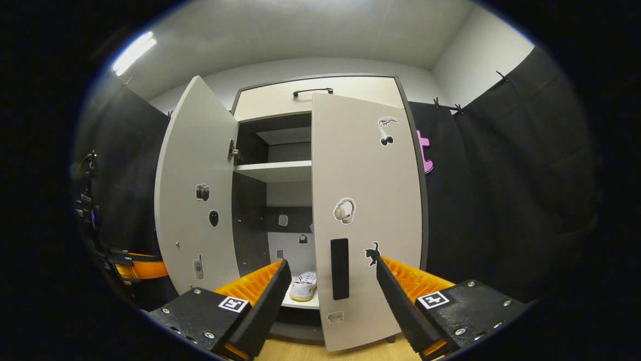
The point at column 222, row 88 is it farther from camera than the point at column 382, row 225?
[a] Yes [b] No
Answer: [a]
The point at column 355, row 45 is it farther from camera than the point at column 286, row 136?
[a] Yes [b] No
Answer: [a]
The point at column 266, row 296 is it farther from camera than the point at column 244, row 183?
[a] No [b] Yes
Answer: [a]
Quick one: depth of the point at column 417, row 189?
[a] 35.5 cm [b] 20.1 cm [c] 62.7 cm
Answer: [a]
